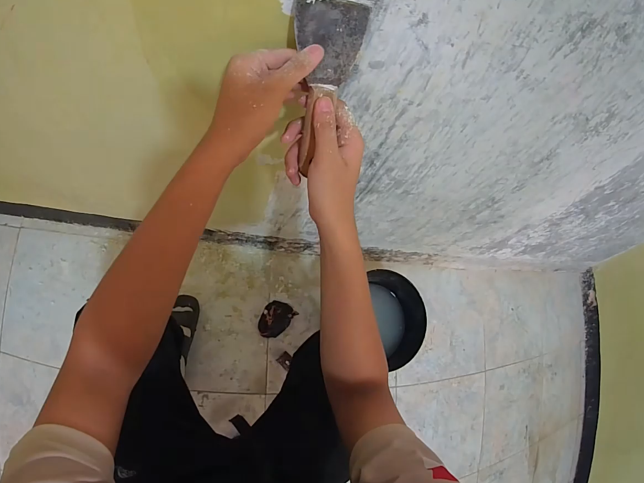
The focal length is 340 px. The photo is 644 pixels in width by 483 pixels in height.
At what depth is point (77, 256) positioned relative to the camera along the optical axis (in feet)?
2.509

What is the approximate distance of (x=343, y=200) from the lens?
1.147 feet

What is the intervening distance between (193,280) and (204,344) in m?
0.179

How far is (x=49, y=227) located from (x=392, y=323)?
998 mm

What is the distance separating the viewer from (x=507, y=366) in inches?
42.92

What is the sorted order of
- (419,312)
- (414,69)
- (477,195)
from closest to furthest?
1. (414,69)
2. (477,195)
3. (419,312)

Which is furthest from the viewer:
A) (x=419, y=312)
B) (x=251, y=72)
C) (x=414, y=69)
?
(x=419, y=312)

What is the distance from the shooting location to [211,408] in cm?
77.0

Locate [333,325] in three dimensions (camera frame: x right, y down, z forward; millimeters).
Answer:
(16, 105, 415)

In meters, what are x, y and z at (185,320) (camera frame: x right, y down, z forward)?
(-0.331, 0.200, 0.772)

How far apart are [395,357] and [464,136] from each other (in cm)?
52.7

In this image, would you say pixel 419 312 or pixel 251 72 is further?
pixel 419 312

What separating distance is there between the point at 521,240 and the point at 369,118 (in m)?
0.749

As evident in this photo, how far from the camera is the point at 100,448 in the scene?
0.188 meters

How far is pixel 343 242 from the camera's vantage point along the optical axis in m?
0.371

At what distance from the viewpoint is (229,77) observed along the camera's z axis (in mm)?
280

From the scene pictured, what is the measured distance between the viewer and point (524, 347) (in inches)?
44.84

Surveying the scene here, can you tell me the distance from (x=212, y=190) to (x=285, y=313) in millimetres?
628

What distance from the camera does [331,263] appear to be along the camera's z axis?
386mm

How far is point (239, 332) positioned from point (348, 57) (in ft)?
2.451

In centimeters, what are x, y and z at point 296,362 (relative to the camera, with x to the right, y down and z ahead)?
(-4.1, 22.7, 61.0)

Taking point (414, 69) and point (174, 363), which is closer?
point (414, 69)

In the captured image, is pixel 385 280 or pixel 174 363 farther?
pixel 385 280
